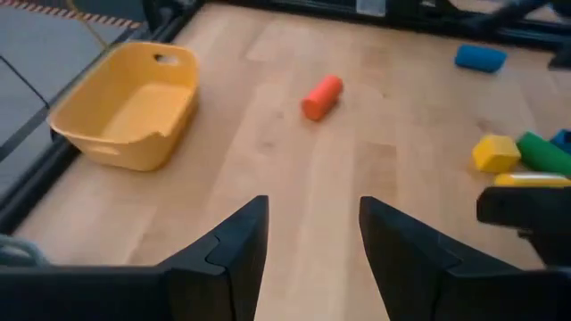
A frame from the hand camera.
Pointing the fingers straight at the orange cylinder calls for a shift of 3.0 centimeters to the right and 1.2 centimeters up.
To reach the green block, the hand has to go right.
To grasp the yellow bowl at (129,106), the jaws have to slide left.
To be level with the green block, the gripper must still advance 20.4 centimeters.
